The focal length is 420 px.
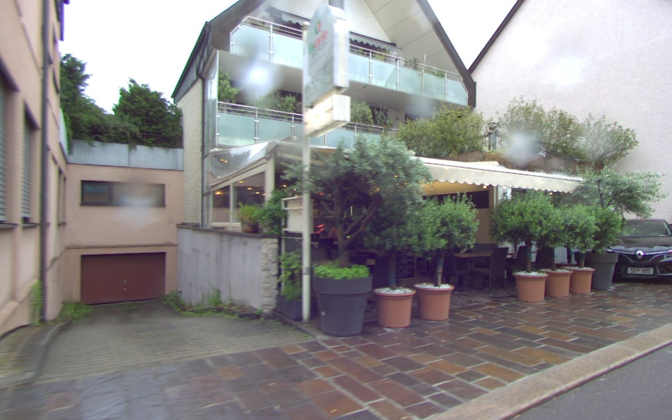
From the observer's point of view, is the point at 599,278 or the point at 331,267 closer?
the point at 331,267

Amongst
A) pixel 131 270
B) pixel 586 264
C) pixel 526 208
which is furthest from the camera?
pixel 131 270

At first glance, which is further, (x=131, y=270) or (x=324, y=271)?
(x=131, y=270)

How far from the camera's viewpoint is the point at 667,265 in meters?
8.85

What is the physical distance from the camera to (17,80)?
5.47 meters

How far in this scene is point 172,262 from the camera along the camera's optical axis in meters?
20.2

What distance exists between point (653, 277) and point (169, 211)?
18650 millimetres

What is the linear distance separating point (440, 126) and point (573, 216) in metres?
5.75

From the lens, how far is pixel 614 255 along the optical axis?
26.7ft

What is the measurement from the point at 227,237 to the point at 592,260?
299 inches

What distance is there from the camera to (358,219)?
5555 mm

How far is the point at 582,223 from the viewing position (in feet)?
23.1

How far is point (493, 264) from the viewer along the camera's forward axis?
25.5 feet

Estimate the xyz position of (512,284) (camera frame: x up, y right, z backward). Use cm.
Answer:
(-152, 374, -879)

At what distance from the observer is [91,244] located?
18606 millimetres

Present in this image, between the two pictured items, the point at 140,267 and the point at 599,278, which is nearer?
the point at 599,278

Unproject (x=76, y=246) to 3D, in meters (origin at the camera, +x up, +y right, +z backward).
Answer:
(-1.49, -11.05, -18.31)

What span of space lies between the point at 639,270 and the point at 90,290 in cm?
2006

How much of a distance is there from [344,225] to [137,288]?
1720 cm

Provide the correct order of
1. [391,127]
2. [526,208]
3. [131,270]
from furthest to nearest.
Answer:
[131,270], [391,127], [526,208]

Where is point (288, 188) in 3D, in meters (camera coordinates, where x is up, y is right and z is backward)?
(0.27, -0.61, -5.47)

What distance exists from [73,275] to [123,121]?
6.81 m

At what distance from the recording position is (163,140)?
20565 mm
